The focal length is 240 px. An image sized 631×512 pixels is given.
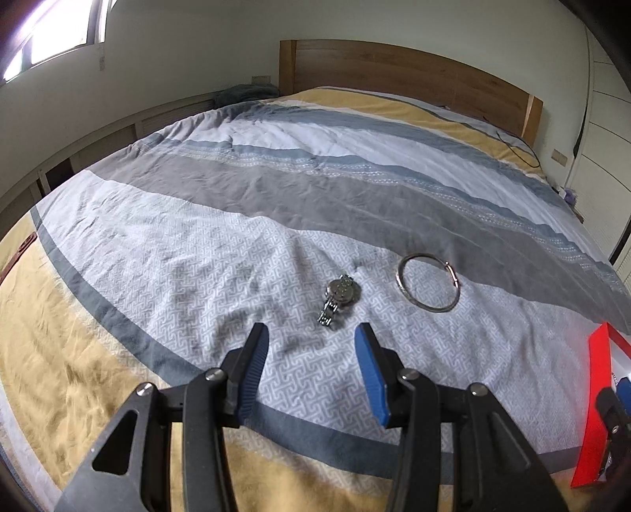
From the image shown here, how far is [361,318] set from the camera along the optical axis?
0.183 meters

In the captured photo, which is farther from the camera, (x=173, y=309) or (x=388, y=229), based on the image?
(x=388, y=229)

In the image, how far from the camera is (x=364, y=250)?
0.780ft

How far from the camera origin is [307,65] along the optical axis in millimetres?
1247

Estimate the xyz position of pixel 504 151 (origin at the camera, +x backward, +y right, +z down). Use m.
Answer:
(-0.837, 0.980, -0.578)

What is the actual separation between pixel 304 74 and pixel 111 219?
1.644 meters

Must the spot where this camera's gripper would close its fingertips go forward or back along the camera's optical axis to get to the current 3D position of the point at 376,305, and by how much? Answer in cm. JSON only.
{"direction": "forward", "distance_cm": 6.3}

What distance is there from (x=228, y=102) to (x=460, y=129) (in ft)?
4.832

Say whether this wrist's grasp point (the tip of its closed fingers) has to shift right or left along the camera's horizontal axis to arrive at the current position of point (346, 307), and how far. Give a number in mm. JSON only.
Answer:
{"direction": "right", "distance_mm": 28}

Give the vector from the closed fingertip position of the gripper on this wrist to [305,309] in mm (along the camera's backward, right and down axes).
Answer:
(-53, -5, -1)

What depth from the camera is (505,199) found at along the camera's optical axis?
40.2 cm

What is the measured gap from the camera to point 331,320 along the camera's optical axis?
17.9 cm

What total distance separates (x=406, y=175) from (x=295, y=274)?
1.023ft

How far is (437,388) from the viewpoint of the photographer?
2.60 inches

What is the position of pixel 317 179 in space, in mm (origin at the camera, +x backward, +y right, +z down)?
(-359, 8, -133)

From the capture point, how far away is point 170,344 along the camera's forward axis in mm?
150

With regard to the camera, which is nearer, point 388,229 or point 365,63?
point 388,229

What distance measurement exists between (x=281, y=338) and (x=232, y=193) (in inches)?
9.43

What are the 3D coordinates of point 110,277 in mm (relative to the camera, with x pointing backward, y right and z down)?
(-190, -213, 13)

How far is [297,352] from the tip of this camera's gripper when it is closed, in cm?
3.9

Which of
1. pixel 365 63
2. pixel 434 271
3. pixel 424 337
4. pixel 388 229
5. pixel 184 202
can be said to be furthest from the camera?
pixel 365 63

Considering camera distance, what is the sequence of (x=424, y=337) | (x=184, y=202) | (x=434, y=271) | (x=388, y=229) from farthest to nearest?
(x=184, y=202), (x=388, y=229), (x=434, y=271), (x=424, y=337)

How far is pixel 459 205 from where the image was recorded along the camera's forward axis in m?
0.334

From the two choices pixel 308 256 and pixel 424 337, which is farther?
pixel 308 256

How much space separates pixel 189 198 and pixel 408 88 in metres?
1.523

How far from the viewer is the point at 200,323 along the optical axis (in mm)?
167

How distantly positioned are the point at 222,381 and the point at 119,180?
1.673ft
